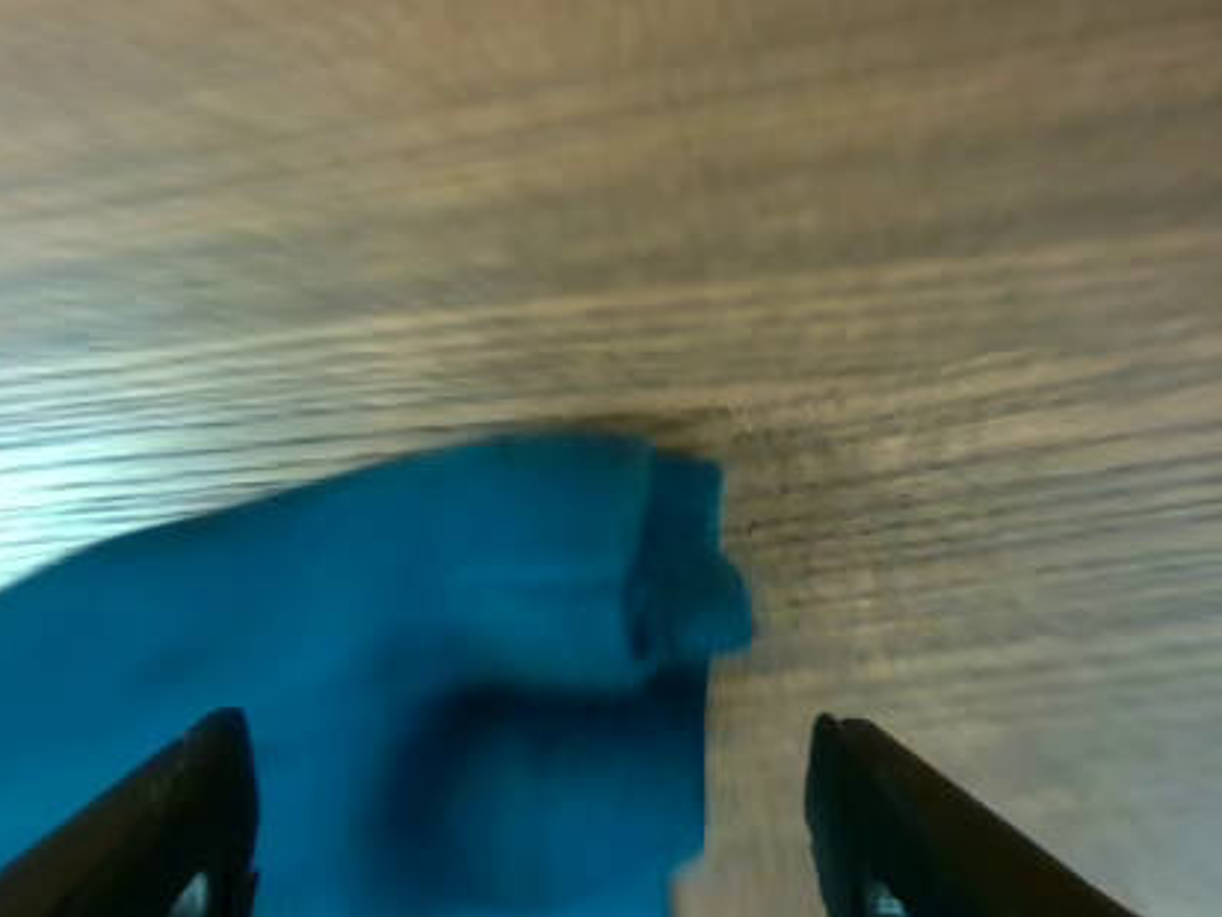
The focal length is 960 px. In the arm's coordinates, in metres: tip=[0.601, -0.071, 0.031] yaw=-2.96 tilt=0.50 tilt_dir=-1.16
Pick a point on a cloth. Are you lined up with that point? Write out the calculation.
Cloth: pixel (460, 613)
Going straight down, the gripper lands at: (582, 688)
Gap right in the image ≈ -0.015 m
Gap up in the image ≈ 0.010 m
Image right, in the arm's axes = (cos(yaw), sin(yaw)) = (cos(-2.96), sin(-2.96)) = (-0.984, -0.181)
Image up, in the arm's axes = (-sin(yaw), cos(yaw)) = (0.181, -0.984)
Move = gap right · image right + gap up · image up = -0.015 · (-0.984, -0.181) + 0.010 · (0.181, -0.984) = (0.017, -0.007) m
Goal = tip + move = (0.601, -0.071) + (0.017, -0.007) = (0.618, -0.078) m
Length of the move = √(0.017² + (-0.007)²) = 0.018 m
Lined up (within 0.02 m)? 0.018 < 0.02, so yes
